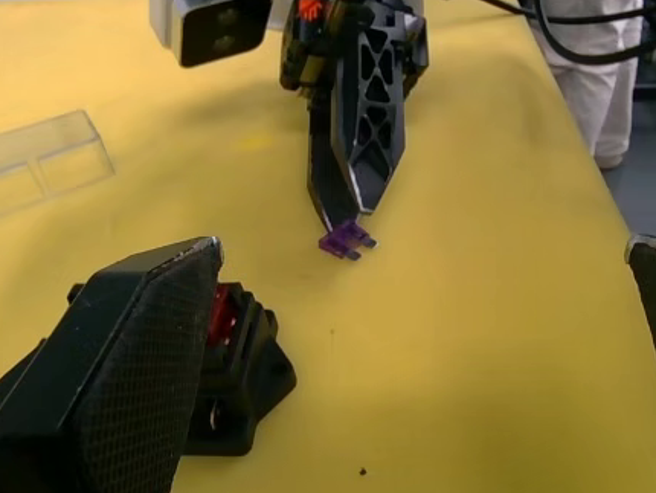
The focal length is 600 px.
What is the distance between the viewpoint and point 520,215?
0.25 metres

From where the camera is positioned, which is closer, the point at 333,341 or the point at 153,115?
the point at 333,341

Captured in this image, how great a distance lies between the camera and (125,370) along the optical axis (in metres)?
0.07

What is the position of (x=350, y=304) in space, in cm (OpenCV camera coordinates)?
(0.9, 2.1, 22.2)

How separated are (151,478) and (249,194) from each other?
0.21m

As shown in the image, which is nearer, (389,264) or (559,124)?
(389,264)

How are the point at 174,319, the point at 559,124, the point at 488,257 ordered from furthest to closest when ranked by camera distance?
the point at 559,124, the point at 488,257, the point at 174,319

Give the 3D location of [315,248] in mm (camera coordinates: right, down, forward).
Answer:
(-5, 1, 247)

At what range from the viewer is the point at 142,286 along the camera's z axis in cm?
7.6

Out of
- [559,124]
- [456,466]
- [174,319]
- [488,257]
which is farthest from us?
[559,124]

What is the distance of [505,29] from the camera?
0.38 m

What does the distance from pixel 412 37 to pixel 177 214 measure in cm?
13.3

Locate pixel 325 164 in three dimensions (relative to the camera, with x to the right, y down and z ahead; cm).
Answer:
(0.0, -3.6, 26.8)

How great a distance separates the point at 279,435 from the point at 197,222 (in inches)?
4.54

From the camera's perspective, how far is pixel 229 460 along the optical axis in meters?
0.18

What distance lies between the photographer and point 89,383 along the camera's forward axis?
0.06 metres

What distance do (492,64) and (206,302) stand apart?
30.1 centimetres

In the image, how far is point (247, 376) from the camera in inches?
6.82

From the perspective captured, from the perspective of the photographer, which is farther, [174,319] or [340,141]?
[340,141]

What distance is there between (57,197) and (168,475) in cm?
25.1

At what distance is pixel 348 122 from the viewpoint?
23.4 centimetres

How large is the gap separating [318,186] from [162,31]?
9.9 cm

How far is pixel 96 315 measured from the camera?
2.81 inches
